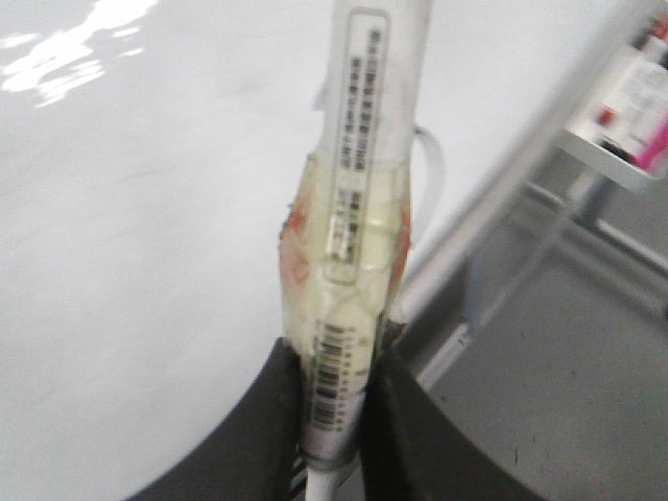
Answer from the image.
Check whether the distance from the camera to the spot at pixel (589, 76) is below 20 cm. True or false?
false
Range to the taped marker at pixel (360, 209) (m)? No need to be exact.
approximately 0.08 m
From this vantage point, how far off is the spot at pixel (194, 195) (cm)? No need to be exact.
approximately 19 cm
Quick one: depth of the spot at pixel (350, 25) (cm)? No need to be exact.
approximately 7 cm
